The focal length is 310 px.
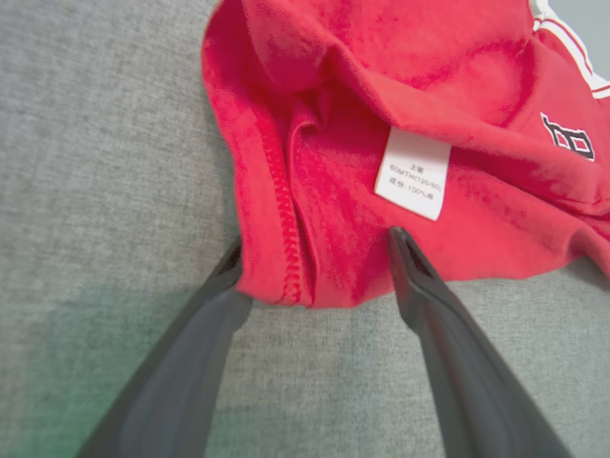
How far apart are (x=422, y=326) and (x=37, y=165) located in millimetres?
103

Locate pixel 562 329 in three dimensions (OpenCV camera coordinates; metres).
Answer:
(0.144, 0.057, 0.166)

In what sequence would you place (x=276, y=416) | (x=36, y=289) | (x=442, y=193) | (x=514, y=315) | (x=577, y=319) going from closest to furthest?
1. (x=36, y=289)
2. (x=276, y=416)
3. (x=442, y=193)
4. (x=514, y=315)
5. (x=577, y=319)

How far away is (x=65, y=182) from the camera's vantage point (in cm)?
7.6

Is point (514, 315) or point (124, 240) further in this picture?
point (514, 315)

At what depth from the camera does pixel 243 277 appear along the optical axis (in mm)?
81

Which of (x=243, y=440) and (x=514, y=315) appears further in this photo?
(x=514, y=315)

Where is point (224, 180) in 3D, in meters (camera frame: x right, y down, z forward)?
(-0.024, -0.015, 0.094)

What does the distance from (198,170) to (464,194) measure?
0.11 m

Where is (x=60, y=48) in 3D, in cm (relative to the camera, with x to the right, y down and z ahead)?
(-6.6, -4.9, 8.1)

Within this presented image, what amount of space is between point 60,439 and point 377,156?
116 millimetres

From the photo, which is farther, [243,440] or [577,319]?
[577,319]

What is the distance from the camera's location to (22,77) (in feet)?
0.25

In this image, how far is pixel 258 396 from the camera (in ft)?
0.29

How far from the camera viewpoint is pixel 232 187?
9.5cm

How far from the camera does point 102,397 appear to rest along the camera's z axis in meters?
0.07

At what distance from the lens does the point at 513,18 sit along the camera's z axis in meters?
0.17

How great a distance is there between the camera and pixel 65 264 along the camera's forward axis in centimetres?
7.4

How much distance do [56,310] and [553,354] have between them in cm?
21.4

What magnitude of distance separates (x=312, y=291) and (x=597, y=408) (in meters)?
0.21

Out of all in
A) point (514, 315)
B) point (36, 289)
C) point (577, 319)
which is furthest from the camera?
point (577, 319)

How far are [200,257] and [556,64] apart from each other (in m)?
0.28

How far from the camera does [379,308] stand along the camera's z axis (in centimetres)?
11.2
